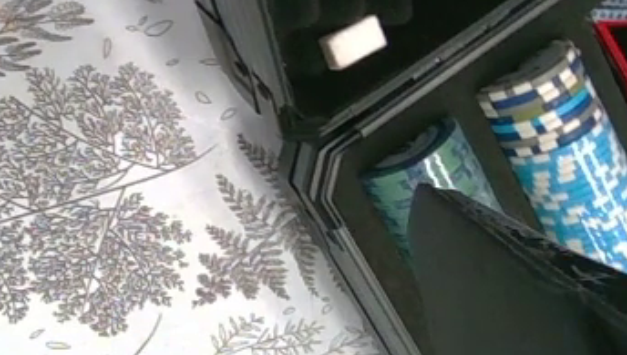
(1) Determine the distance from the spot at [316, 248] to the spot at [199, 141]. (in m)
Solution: 0.069 metres
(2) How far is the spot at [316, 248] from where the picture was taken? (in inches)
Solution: 13.1 inches
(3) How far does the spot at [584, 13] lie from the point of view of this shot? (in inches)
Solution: 11.6 inches
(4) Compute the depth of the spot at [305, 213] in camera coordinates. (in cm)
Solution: 31.8 centimetres
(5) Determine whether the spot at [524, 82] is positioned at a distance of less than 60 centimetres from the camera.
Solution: yes
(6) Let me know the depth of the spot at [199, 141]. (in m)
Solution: 0.304 metres
